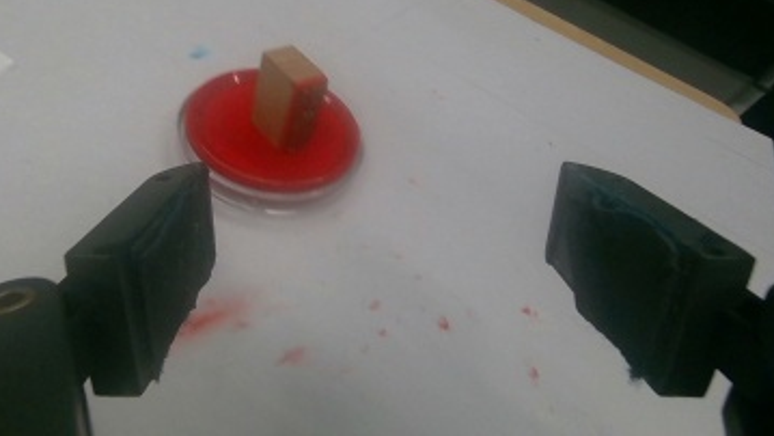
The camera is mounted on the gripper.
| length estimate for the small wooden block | 39 mm |
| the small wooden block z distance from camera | 172 mm |
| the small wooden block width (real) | 26 mm |
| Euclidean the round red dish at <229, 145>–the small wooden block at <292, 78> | 39 mm |
